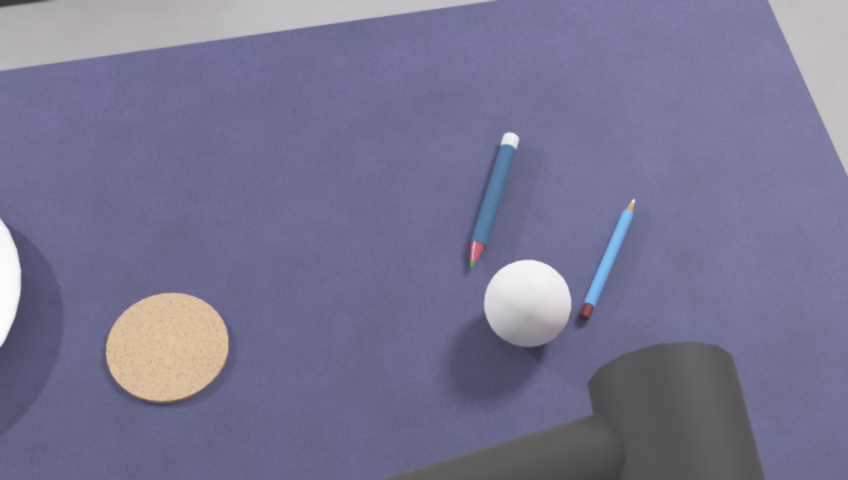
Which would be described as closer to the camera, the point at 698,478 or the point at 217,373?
the point at 698,478

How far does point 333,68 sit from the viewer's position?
1.207m

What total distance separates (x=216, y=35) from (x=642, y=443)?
1.864 metres

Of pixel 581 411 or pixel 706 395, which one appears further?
pixel 581 411

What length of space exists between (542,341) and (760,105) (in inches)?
12.99

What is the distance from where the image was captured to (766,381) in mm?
1055

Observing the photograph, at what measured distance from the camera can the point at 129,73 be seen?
1.198m

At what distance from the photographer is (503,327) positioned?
1.027 meters

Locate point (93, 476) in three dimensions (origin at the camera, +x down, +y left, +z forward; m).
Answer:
(0.174, 0.243, 0.998)

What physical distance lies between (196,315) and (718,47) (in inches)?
20.90

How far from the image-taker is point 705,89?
47.50 inches

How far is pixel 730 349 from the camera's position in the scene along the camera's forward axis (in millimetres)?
1069

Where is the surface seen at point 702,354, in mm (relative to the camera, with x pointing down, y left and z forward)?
(61, -148, 721)

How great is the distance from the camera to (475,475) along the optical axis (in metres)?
0.720

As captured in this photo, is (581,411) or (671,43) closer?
(581,411)

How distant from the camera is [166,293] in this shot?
107.7 cm

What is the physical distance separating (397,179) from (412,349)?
16.1 centimetres
